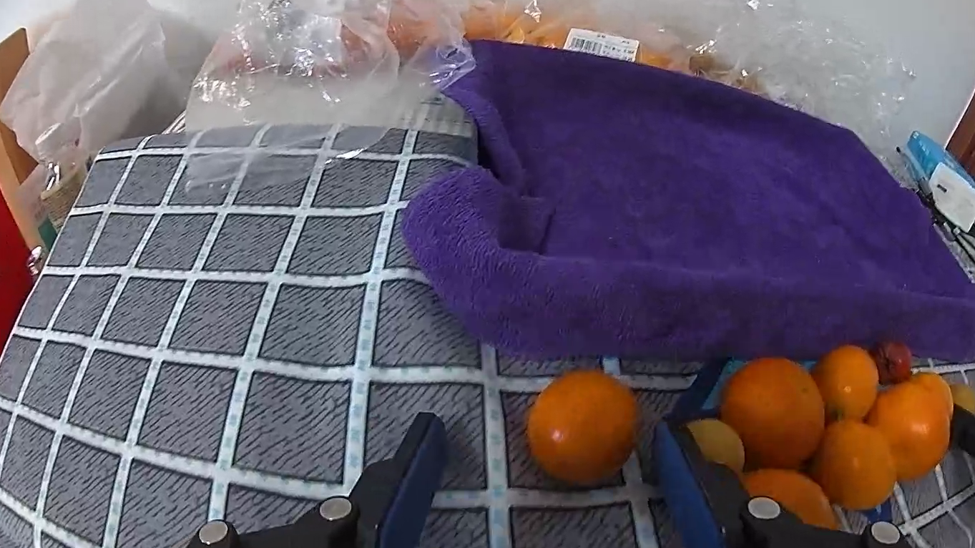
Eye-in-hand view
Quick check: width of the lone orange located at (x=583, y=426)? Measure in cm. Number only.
3.0

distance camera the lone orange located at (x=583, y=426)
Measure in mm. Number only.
110

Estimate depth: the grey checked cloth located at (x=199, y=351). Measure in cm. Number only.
11.9

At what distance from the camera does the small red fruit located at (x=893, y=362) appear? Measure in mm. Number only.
161

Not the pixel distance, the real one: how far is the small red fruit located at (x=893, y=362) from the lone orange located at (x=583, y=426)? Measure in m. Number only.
0.162

